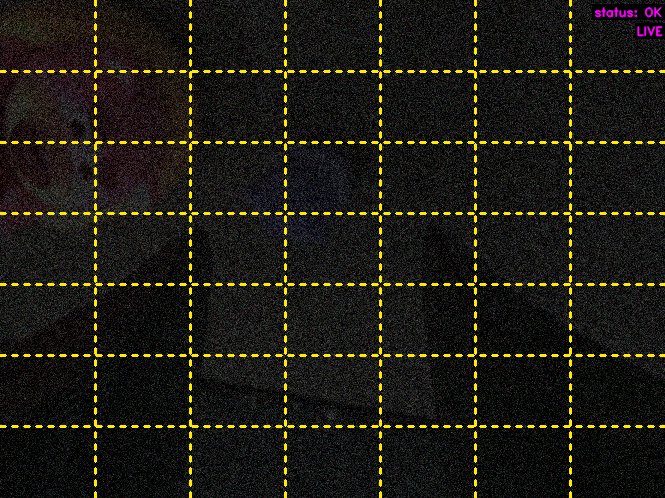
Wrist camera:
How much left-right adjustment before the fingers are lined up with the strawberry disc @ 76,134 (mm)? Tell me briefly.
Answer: Roughly 48 millimetres to the left.
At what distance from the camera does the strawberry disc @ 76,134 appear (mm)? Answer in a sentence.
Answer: The strawberry disc @ 76,134 sits about 157 millimetres away.
